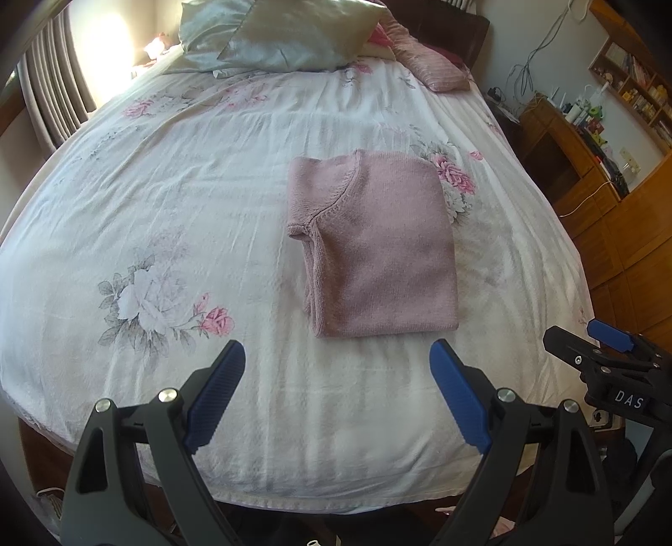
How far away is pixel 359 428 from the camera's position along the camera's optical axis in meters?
0.274

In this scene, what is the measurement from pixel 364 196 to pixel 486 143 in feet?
2.167

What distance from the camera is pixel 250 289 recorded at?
0.318 metres

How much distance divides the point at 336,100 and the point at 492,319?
0.621 m

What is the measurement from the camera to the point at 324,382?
289 millimetres

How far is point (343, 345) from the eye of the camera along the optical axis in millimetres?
312

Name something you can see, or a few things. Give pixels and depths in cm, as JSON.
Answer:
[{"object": "floral bedspread", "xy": [189, 209], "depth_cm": 34.6}, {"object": "pink knit sweater", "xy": [373, 248], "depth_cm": 31.6}]

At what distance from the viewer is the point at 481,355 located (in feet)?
1.129

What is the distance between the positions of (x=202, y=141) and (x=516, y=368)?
734 millimetres

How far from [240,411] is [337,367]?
5.22 inches

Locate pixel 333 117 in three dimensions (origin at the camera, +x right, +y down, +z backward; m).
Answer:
(-0.012, -0.344, -0.488)

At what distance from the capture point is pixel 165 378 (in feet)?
0.821

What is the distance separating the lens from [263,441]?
24.5cm

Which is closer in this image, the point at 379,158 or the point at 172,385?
the point at 172,385

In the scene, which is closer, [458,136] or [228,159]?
[228,159]

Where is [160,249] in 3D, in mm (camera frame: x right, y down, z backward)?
(-265, -36, -313)

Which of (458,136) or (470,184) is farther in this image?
(458,136)

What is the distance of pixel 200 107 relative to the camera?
1.514 ft
